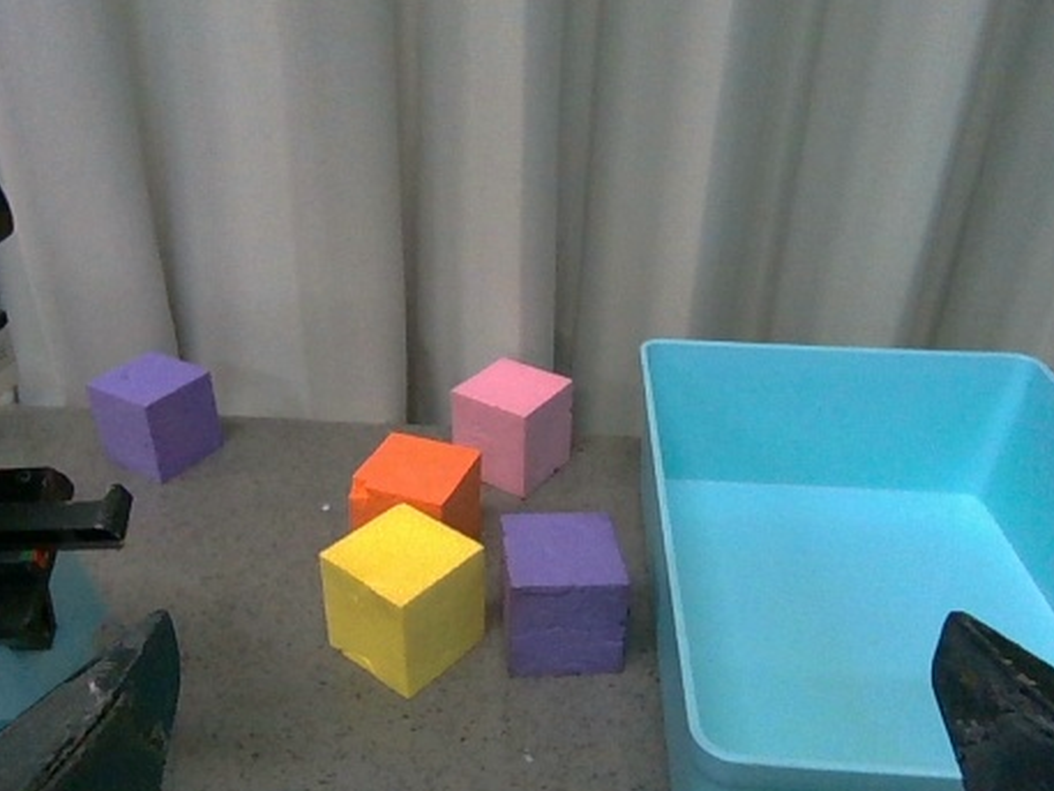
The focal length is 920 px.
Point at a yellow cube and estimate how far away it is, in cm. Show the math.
Pixel: (402, 579)
Edge pixels: (354, 531), (458, 658)
Apparent size = √((458 − 354)² + (658 − 531)²) = 164 px
Real size ≈ 8.4 cm
Distance = focal length × real size ÷ apparent size = 920 × 8.4 ÷ 164 = 47.1 cm
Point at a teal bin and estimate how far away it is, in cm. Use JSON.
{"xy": [842, 499], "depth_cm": 60.2}
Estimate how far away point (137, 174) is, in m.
0.61
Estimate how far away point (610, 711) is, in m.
0.45
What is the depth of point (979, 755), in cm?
9.2
